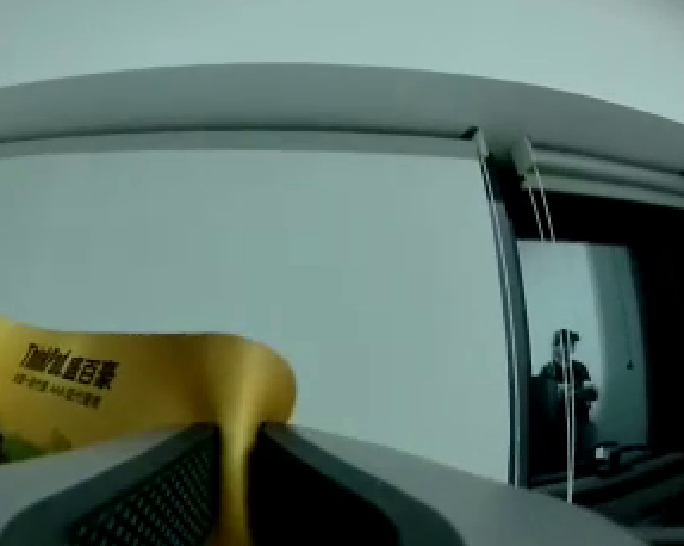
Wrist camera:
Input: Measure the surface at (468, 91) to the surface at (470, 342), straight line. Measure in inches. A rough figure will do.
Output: 19 inches.
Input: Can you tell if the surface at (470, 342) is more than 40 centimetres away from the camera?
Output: Yes.
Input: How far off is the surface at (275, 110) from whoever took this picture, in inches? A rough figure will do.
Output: 27 inches.
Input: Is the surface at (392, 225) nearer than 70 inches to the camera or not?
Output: Yes.
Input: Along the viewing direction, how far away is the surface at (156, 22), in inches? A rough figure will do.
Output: 23 inches.
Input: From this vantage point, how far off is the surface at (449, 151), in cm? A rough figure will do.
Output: 78 centimetres.
